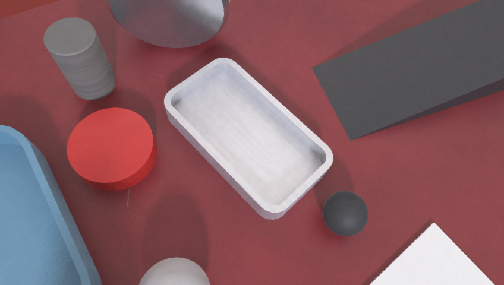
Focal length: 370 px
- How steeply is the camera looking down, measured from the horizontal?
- Around 64 degrees.
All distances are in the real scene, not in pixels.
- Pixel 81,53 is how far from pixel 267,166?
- Around 5 in.
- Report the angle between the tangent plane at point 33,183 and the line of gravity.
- Around 90 degrees.
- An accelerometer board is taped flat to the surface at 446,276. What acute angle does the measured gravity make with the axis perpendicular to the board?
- Around 0 degrees.
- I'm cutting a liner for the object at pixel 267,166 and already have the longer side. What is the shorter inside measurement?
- Around 2 in.
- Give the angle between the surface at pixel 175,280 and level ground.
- Around 21 degrees.
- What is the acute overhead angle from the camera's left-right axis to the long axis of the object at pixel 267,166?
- Around 46 degrees.
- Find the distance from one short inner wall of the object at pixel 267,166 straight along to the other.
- Around 4 in.
